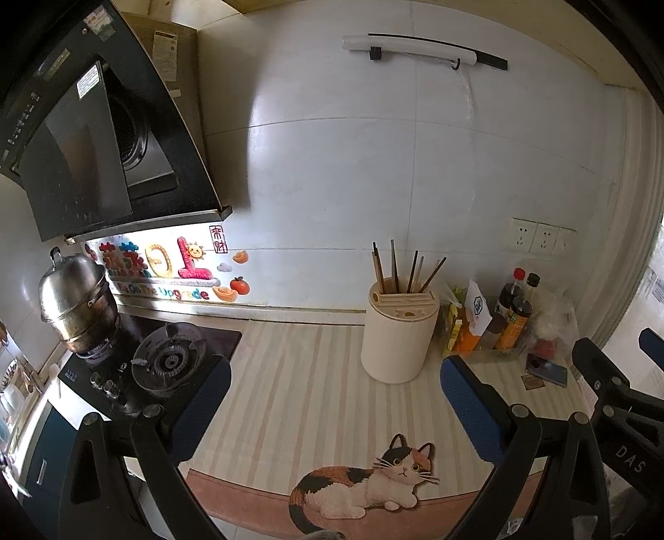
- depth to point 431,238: 53 centimetres
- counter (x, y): 298,374
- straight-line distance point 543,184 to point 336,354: 65 centimetres
